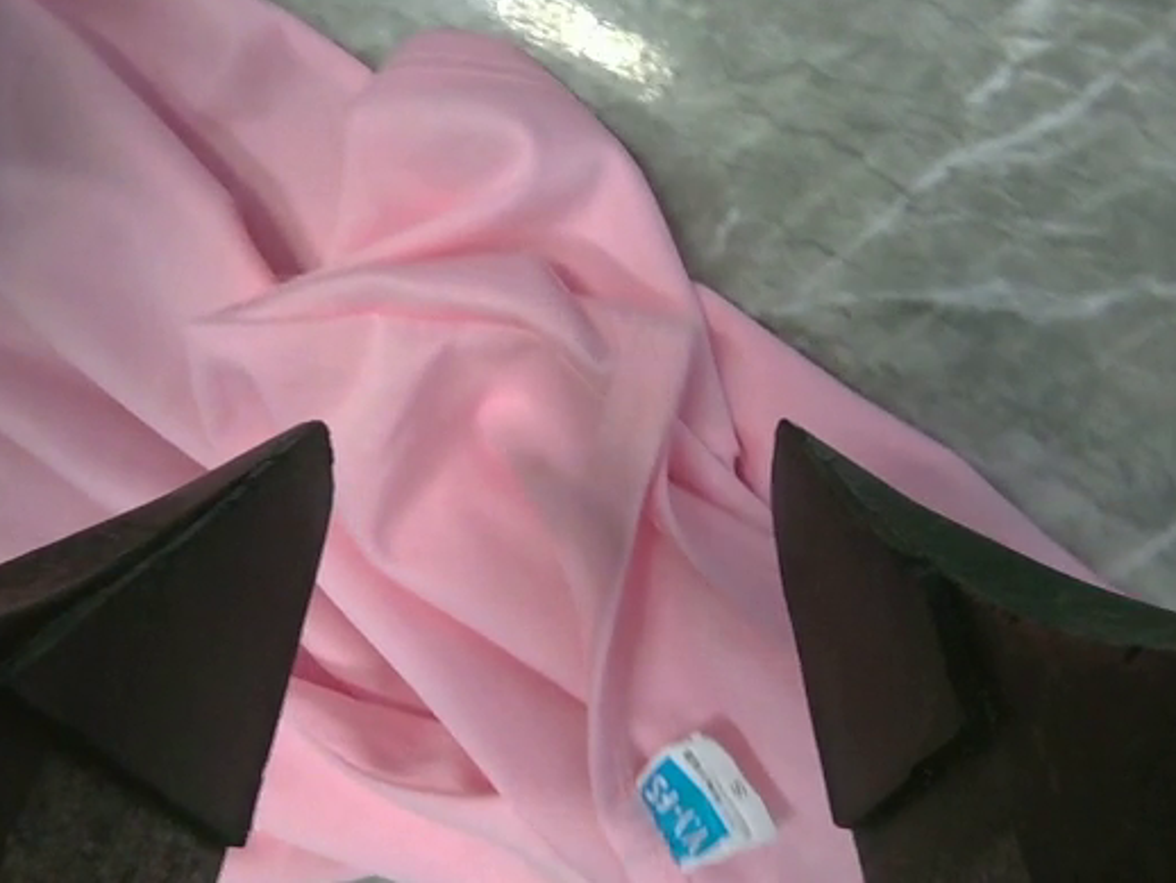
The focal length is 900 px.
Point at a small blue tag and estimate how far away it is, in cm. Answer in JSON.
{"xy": [698, 804], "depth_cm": 19.0}
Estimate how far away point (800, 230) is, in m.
0.221
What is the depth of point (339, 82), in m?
0.230
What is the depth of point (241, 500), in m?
0.111
